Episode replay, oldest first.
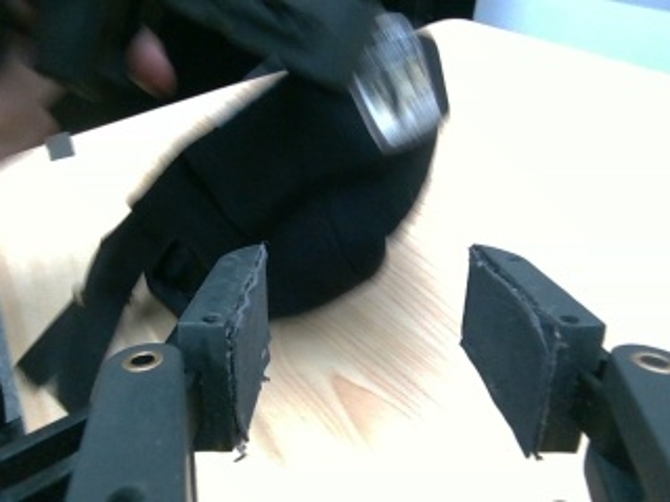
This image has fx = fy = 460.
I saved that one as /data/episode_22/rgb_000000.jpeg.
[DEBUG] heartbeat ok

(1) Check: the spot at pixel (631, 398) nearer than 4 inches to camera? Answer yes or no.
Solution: yes
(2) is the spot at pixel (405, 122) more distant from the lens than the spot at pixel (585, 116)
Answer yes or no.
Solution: no
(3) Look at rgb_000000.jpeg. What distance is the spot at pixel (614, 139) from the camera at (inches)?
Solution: 14.6
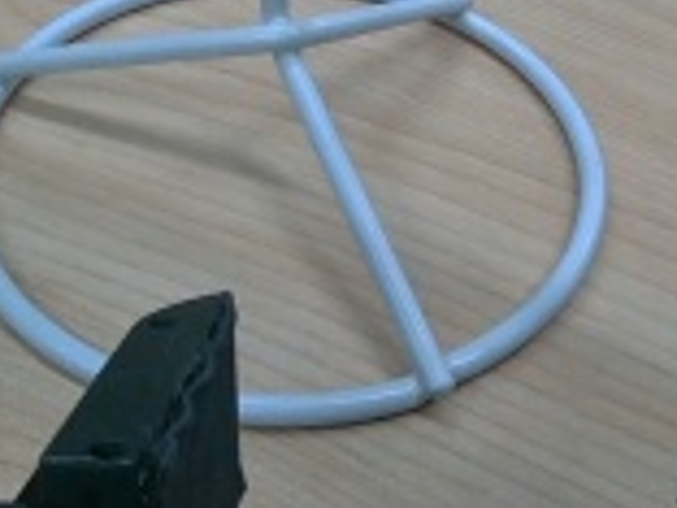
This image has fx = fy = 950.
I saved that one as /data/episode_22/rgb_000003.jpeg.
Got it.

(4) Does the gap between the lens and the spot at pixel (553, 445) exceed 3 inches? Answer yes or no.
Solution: yes
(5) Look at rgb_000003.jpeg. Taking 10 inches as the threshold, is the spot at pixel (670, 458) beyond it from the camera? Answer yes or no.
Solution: no
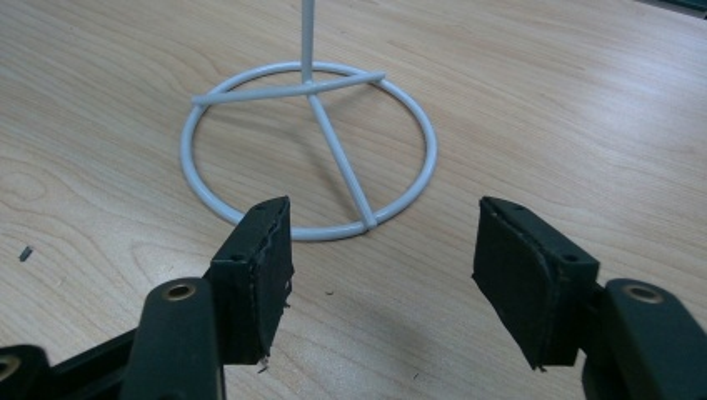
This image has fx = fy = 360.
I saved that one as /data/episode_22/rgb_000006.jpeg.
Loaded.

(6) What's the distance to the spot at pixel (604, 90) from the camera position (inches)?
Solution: 10.2
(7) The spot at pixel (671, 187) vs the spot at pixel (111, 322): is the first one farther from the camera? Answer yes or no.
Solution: yes
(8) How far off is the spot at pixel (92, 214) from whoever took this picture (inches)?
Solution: 6.3
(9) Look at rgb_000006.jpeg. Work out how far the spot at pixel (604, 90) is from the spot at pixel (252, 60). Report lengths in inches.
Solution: 9.8
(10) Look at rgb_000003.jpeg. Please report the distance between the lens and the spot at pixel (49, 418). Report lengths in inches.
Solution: 6.3
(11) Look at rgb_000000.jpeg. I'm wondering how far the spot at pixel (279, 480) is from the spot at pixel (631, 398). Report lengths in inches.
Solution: 6.3
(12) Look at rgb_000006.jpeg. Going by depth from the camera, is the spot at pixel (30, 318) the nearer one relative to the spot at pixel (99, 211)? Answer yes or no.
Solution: yes
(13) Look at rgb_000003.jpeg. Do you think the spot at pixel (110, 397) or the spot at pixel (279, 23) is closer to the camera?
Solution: spot at pixel (110, 397)
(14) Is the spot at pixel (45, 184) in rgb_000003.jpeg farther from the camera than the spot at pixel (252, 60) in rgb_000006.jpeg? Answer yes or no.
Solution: no
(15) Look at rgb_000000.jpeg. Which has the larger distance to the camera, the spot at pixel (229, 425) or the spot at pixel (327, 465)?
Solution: spot at pixel (327, 465)
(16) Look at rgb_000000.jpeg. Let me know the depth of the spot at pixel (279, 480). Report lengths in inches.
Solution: 7.3
